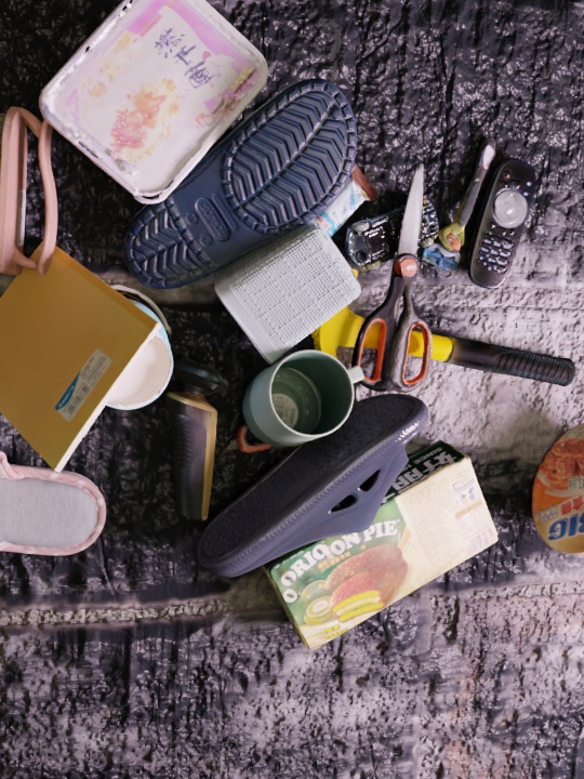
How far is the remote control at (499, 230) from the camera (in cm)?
103.6
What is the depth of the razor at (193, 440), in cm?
97.9
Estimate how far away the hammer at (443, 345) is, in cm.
104.3
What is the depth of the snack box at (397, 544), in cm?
104.3
